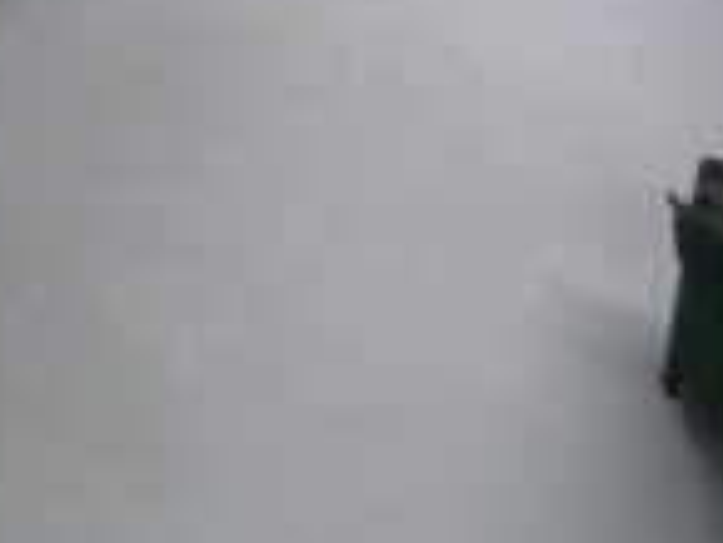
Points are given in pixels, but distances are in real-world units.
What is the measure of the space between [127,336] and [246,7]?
4.9 centimetres

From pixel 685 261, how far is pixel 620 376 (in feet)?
0.074

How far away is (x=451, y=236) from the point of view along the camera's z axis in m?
0.119

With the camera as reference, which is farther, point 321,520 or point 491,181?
point 491,181

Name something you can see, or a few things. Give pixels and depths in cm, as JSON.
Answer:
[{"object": "pale mat", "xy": [326, 186], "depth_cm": 12.1}]

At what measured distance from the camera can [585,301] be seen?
117 millimetres

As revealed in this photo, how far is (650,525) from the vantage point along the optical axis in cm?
10.5

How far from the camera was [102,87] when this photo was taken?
0.407ft

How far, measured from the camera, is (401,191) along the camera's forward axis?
122 millimetres

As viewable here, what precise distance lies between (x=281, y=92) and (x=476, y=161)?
2.4 centimetres

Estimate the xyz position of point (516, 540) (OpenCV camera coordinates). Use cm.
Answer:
(1.3, 2.4, 10.3)

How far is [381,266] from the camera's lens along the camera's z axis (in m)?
0.116

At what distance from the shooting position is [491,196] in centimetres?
12.3

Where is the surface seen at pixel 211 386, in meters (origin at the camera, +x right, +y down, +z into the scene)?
(-0.015, 0.011, 0.106)

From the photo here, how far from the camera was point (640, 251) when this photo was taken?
12.1 centimetres

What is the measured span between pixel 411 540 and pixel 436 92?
0.177ft
